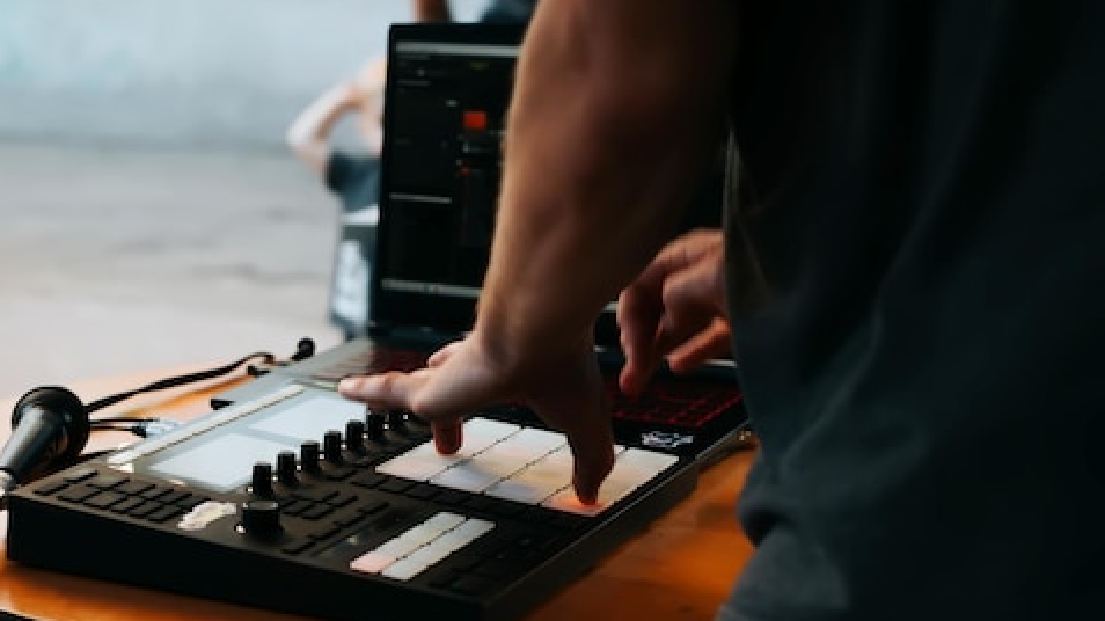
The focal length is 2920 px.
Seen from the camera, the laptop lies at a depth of 2.15m.
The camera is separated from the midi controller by 1.68m.
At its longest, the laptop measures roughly 0.37m.
